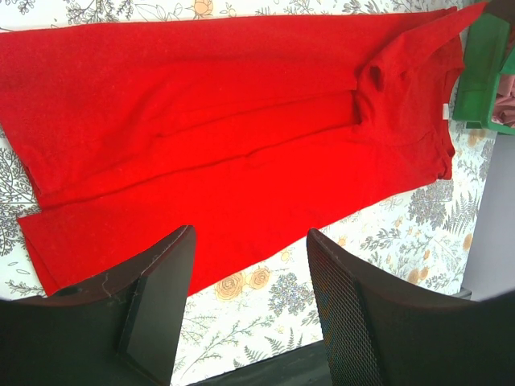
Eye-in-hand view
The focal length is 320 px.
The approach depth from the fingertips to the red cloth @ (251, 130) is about 17.7cm.
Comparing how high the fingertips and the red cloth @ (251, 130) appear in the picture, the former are lower.
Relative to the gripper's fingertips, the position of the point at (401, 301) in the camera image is lower.
